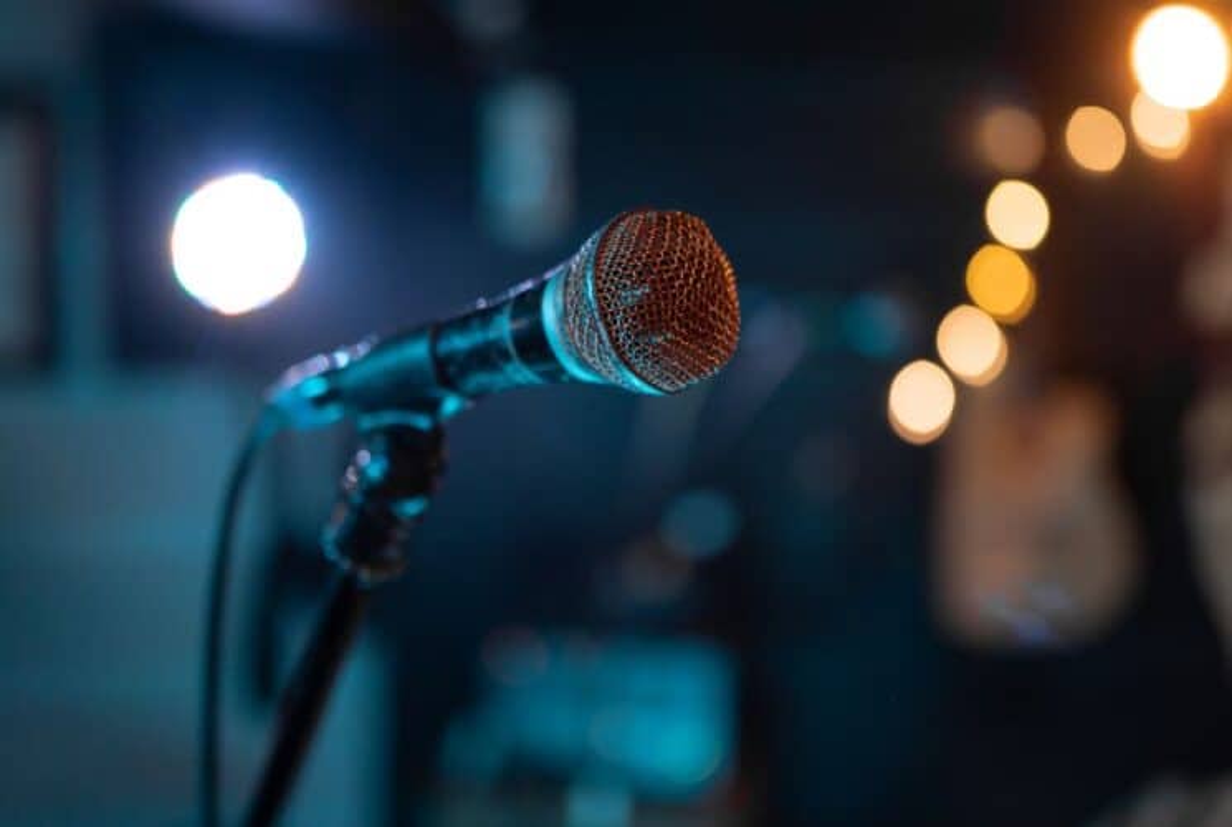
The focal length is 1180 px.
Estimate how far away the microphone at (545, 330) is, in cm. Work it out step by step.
Edges: (283, 425), (708, 226)
Physical size across the line of sight ≈ 27.0 cm
Size in pixels = √((708 − 283)² + (425 − 226)²) = 469 px
Distance = focal length × physical size ÷ size in pixels = 1180 × 27.0 ÷ 469 = 67.9 cm
